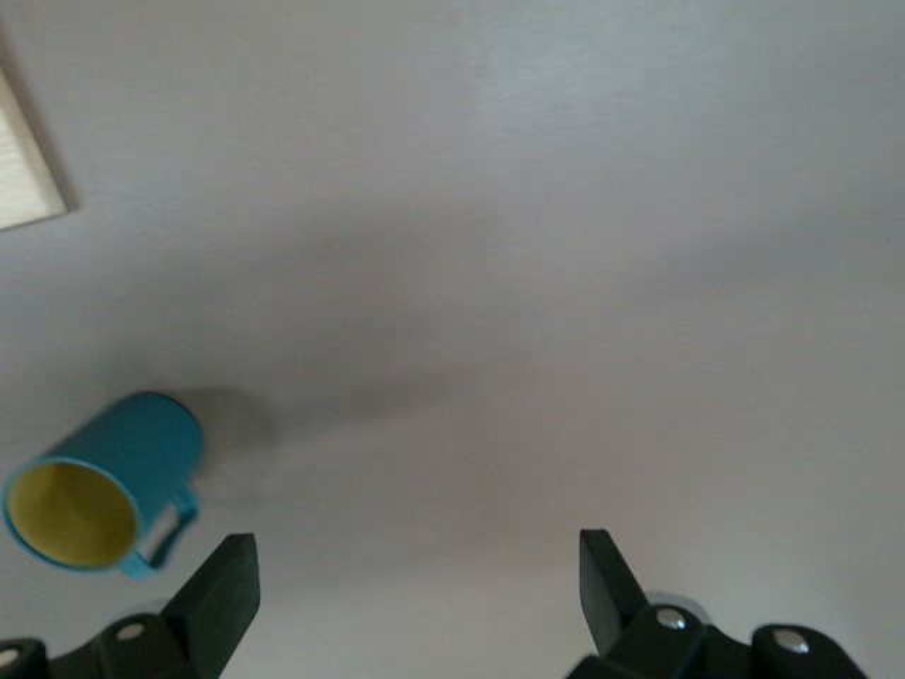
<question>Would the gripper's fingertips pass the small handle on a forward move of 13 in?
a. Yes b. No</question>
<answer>a. Yes</answer>
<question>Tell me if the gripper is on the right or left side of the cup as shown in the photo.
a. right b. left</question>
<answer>a. right</answer>
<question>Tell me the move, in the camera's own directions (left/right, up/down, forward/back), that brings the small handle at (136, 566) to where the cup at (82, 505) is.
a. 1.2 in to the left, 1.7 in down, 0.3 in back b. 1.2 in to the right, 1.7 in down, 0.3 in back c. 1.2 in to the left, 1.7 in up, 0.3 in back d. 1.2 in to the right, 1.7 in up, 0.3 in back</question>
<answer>c. 1.2 in to the left, 1.7 in up, 0.3 in back</answer>
